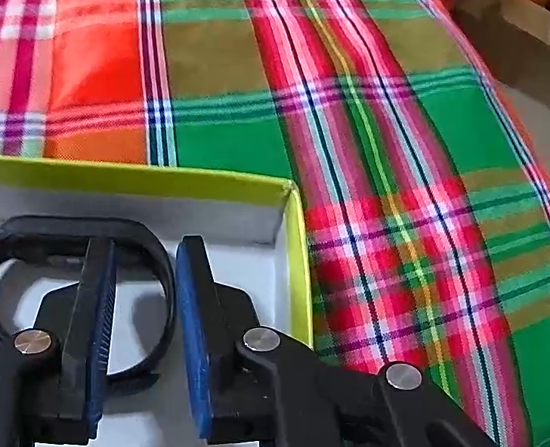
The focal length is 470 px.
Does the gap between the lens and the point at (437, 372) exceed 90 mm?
yes
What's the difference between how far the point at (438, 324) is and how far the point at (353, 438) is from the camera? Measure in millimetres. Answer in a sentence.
It's 72 mm farther away.
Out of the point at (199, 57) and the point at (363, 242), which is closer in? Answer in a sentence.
The closer one is the point at (363, 242).
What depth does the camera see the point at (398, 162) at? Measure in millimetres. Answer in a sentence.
I'd estimate 179 mm.
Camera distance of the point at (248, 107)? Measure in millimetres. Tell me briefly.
Roughly 183 mm from the viewpoint.
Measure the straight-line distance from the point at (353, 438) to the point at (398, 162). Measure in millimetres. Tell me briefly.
About 122 mm, straight-line.
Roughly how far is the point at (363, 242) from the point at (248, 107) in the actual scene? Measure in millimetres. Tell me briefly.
71 mm or so.
